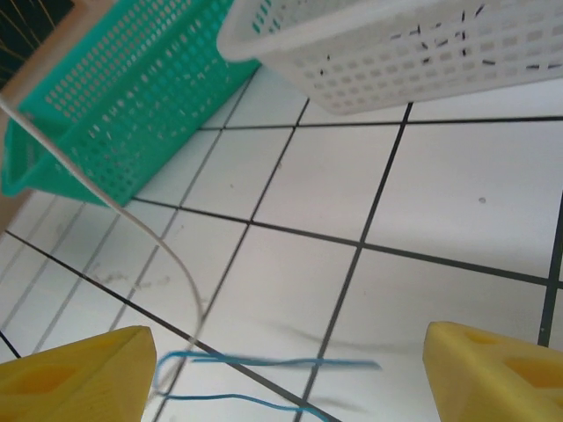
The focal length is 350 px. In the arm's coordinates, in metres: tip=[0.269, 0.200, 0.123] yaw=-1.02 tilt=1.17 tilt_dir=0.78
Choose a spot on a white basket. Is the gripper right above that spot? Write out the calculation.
White basket: at (356, 54)
Spot straight below the gripper: (400, 401)
Offset right in the picture ≈ 0.033 m, ignoring height (the point only appears left of the landing spot because of the viewpoint)
Offset up in the picture ≈ 0.172 m
Picture right, in the arm's axes = (cos(yaw), sin(yaw)) = (cos(-1.02), sin(-1.02)) = (0.523, -0.852)
Picture up, in the arm's axes = (-sin(yaw), cos(yaw)) = (0.852, 0.523)
Move = offset right * picture right + offset up * picture up = 0.033 * (0.523, -0.852) + 0.172 * (0.852, 0.523) = (0.164, 0.062) m
Target = tip + move = (0.269, 0.200) + (0.164, 0.062) = (0.433, 0.262) m
Distance to move = sqrt(0.164^2 + 0.062^2) = 0.175 m
Lined up (within 0.02 m)? 0.175 >= 0.02, so no
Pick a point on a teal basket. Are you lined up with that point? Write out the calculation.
Teal basket: at (126, 98)
Spot straight below the gripper: (400, 401)
Offset right in the picture ≈ -0.173 m
Offset up in the picture ≈ 0.254 m
Picture right, in the arm's axes = (cos(yaw), sin(yaw)) = (cos(-1.02), sin(-1.02)) = (0.523, -0.852)
Picture up, in the arm's axes = (-sin(yaw), cos(yaw)) = (0.852, 0.523)
Move = offset right * picture right + offset up * picture up = -0.173 * (0.523, -0.852) + 0.254 * (0.852, 0.523) = (0.126, 0.280) m
Target = tip + move = (0.269, 0.200) + (0.126, 0.280) = (0.395, 0.480) m
Distance to move = sqrt(0.126^2 + 0.280^2) = 0.307 m
Lined up (within 0.02 m)? 0.307 >= 0.02, so no
